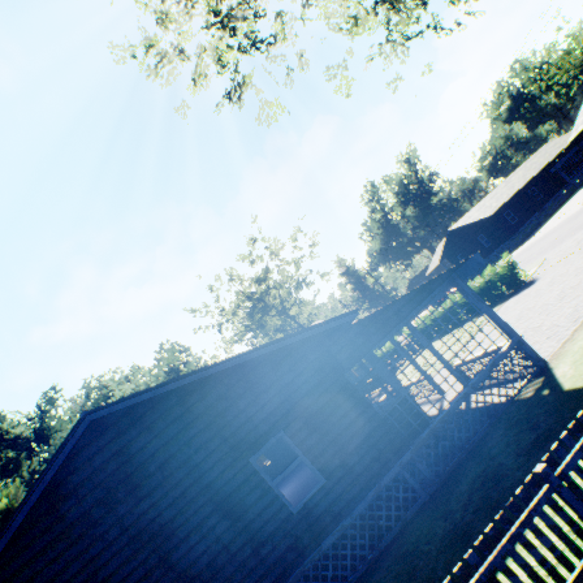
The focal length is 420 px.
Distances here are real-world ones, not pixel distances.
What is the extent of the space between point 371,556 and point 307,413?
352 cm

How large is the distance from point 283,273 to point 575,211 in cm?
3144

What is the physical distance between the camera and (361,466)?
9.66 m

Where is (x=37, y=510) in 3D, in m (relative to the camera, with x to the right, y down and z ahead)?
(-5.47, 4.76, 8.61)

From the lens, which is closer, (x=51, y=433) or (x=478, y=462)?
(x=478, y=462)

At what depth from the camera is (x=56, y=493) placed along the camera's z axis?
877 cm

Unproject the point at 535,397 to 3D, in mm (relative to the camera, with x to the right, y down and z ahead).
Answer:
(5934, 2631, 9871)

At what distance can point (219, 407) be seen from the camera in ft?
32.2

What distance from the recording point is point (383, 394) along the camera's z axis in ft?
70.5

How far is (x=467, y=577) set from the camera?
4306 millimetres

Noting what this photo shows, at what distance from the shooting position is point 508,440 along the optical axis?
29.6 feet

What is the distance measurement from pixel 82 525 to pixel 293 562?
4655mm

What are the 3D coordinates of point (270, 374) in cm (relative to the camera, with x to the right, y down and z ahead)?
(-53, 212, 1025)

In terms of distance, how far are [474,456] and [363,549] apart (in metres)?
3.59

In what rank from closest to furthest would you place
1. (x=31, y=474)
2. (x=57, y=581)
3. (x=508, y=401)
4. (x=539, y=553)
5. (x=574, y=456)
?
(x=539, y=553)
(x=574, y=456)
(x=57, y=581)
(x=508, y=401)
(x=31, y=474)

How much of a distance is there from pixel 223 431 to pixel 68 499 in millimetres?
3573

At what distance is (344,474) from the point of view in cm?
955

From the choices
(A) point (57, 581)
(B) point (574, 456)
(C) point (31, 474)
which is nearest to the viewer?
(B) point (574, 456)

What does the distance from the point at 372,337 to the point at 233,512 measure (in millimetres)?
5249

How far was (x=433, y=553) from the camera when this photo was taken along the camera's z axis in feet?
24.3

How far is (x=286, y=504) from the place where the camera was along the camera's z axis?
916cm

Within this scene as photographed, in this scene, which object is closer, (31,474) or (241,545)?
(241,545)

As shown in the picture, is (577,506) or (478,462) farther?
(478,462)
